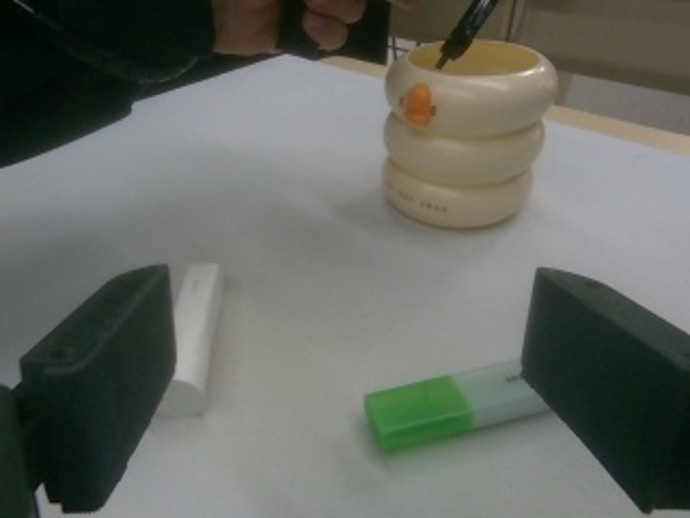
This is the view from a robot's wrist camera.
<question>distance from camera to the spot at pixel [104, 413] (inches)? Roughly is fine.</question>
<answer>3 inches</answer>
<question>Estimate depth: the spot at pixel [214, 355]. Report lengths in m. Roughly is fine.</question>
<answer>0.24 meters</answer>
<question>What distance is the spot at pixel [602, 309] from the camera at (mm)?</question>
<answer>83 millimeters</answer>
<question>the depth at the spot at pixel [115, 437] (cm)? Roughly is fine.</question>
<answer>7 centimeters</answer>
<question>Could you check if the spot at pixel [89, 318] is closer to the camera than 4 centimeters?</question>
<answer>nope</answer>
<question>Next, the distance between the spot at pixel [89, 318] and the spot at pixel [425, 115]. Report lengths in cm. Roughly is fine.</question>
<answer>23 centimeters</answer>
